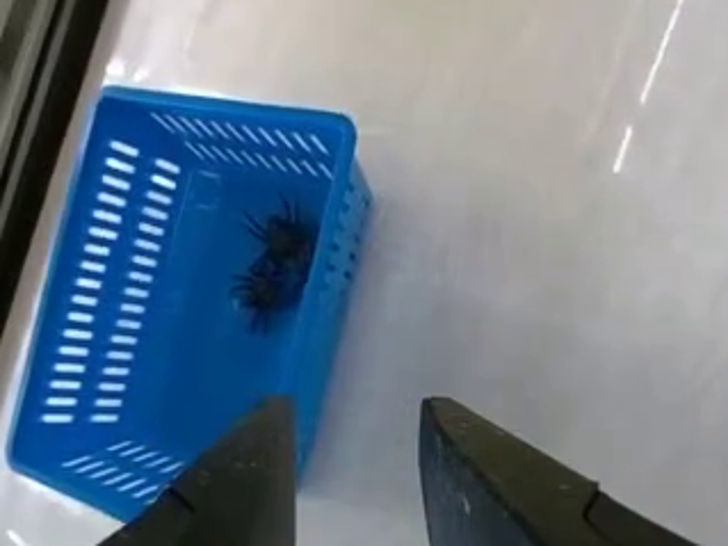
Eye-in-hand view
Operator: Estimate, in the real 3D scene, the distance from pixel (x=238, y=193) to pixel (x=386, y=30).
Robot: 3.5 inches or so.
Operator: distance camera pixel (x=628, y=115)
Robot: Somewhere near 10.5 inches.
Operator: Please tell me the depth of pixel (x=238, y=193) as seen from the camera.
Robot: Roughly 12.3 inches from the viewpoint.
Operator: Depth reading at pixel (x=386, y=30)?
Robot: 11.9 inches or so.
